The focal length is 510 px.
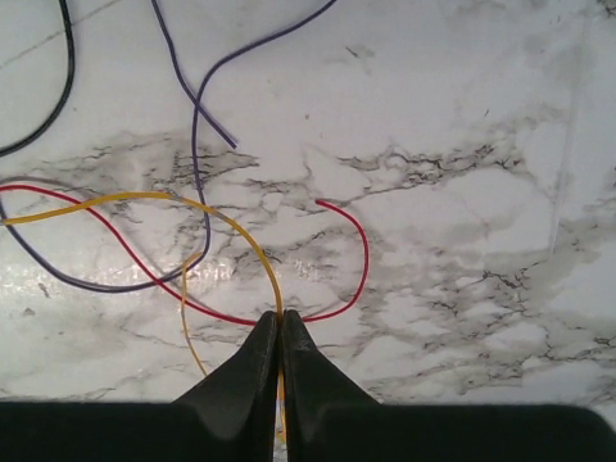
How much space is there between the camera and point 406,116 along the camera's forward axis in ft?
0.82

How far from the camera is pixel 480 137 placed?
26.5 centimetres

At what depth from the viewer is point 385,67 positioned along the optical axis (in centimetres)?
24.0

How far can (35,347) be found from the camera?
25.1 centimetres

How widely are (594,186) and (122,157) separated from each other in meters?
0.26

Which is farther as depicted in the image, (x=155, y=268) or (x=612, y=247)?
(x=612, y=247)

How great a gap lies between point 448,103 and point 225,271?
140mm

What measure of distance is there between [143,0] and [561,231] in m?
0.25

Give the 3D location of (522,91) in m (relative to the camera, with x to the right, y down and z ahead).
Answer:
(0.108, -0.070, 0.261)

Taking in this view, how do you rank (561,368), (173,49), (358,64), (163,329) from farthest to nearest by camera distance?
(561,368)
(163,329)
(358,64)
(173,49)

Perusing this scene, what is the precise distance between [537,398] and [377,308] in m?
0.15

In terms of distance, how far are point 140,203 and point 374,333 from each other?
152mm

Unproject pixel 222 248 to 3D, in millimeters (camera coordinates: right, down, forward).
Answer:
(-43, 9, 255)

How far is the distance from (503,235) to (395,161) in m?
0.08

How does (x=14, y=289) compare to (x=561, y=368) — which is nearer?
(x=14, y=289)

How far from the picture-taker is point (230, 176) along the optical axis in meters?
0.24

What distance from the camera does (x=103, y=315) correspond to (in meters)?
0.25

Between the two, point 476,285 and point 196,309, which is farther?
point 476,285

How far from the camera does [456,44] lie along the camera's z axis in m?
0.24

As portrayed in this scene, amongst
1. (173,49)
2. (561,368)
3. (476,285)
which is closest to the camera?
(173,49)

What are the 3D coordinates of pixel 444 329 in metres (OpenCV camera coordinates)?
(0.084, 0.060, 0.309)

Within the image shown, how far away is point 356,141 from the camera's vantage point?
250 mm

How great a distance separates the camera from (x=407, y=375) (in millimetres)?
317
